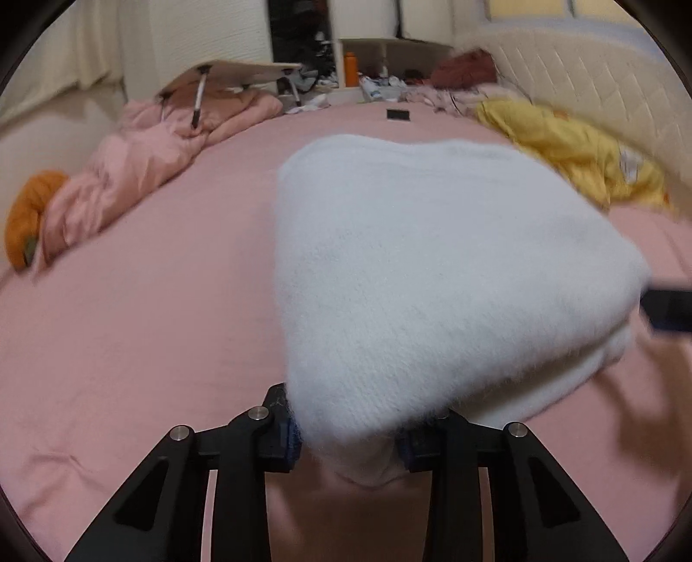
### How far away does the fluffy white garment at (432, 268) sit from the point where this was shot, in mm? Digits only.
72

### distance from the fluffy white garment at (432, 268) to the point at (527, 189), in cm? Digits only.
12.5

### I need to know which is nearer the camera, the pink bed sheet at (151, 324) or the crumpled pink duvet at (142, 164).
pink bed sheet

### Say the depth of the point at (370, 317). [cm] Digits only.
6.3

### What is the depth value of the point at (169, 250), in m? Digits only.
0.243

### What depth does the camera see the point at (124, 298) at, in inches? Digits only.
7.7

